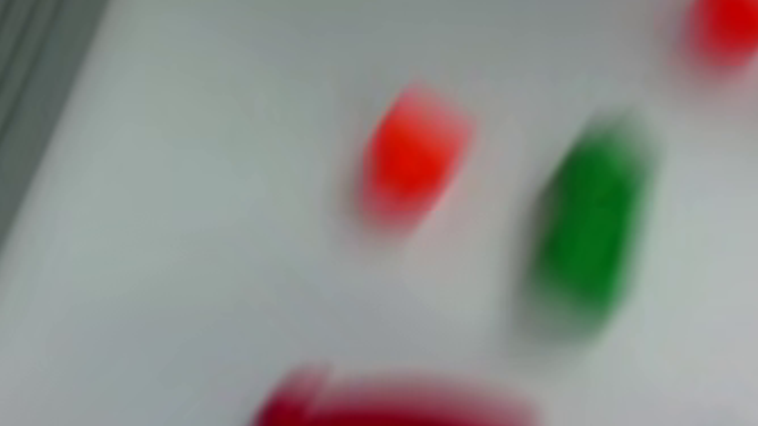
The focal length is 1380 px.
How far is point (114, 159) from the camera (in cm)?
28.8
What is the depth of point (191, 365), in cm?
27.0
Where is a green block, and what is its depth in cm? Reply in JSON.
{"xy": [593, 202], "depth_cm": 26.7}
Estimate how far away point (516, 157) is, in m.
0.282
